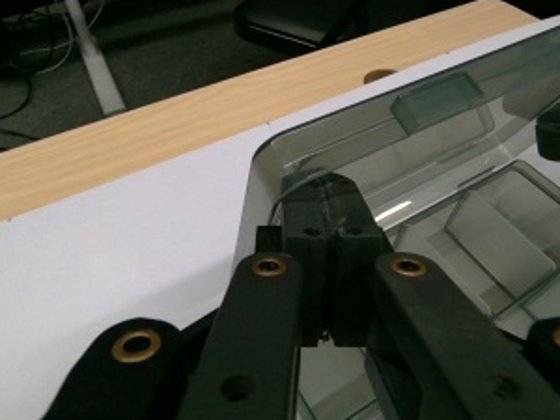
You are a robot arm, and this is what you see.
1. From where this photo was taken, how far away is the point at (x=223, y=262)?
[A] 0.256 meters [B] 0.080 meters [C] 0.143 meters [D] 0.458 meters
A
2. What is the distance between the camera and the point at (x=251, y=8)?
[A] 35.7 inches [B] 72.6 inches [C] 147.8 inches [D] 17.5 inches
A
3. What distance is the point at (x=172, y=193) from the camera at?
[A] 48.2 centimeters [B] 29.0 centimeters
B
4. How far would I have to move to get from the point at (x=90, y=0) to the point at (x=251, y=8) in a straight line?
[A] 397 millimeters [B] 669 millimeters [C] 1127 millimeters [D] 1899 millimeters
C
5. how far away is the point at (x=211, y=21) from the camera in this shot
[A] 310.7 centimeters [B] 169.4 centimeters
B
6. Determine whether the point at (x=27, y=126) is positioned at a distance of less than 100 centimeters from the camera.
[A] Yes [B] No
B
